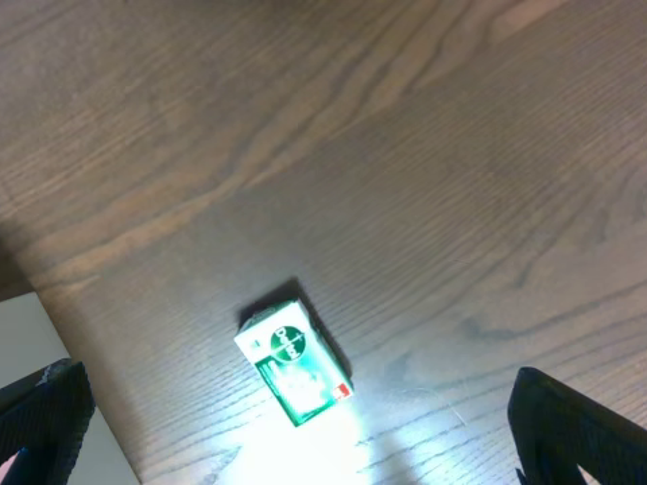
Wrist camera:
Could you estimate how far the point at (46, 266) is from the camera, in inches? 13.4in
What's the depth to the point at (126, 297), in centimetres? 34.5cm
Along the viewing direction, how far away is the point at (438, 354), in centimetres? 36.4cm
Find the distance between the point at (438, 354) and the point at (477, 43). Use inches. 9.8in
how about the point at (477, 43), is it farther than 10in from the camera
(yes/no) yes
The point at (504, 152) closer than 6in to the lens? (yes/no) no
